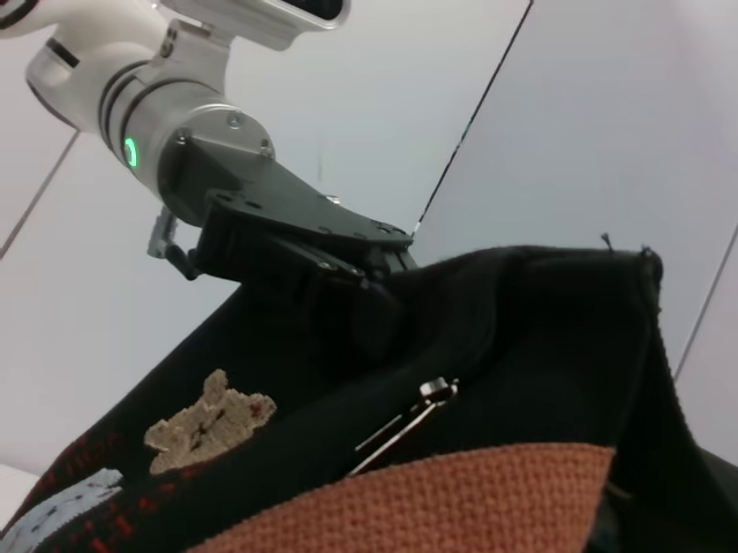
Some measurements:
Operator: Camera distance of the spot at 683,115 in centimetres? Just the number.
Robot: 73.5
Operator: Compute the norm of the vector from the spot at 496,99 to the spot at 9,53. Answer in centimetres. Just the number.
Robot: 57.2
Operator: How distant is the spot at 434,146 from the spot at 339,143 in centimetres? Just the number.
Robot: 14.1
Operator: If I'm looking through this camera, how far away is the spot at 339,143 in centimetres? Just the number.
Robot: 83.2
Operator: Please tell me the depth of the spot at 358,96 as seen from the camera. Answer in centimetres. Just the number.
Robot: 83.5
